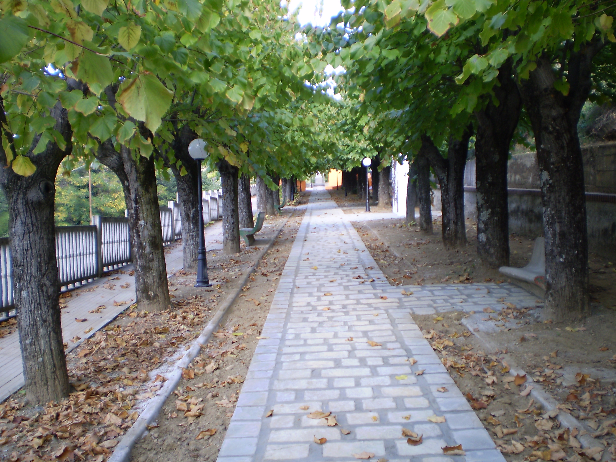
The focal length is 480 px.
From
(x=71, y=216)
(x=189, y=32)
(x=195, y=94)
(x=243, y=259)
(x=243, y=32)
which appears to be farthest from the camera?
(x=71, y=216)

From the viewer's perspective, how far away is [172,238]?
18.5m

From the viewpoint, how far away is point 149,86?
212 centimetres

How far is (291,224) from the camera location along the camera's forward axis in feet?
74.9

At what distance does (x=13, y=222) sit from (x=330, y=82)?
24.3 ft

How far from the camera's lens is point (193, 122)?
709 cm

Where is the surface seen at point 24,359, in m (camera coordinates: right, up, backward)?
(-2.62, -1.18, -4.41)

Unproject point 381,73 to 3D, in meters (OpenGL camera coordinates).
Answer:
(1.07, 2.31, -7.01)

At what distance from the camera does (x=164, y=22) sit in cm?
409

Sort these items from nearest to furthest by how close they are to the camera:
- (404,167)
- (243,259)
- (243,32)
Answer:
1. (243,32)
2. (243,259)
3. (404,167)

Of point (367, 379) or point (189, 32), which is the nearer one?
point (189, 32)

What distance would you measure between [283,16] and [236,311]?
316 inches

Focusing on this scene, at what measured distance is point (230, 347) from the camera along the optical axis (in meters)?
6.09

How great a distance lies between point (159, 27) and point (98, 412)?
3486 mm

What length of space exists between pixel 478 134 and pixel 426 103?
1.13 metres

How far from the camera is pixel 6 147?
3.55 meters

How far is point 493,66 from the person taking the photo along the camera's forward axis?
4781mm

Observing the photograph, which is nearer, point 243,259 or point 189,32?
point 189,32

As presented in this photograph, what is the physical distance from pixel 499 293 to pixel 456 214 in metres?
4.54

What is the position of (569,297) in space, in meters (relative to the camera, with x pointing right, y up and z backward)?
(3.19, -0.81, -5.82)

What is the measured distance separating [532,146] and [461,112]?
5.78 metres

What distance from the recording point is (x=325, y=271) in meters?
10.8

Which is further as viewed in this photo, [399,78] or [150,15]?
[399,78]
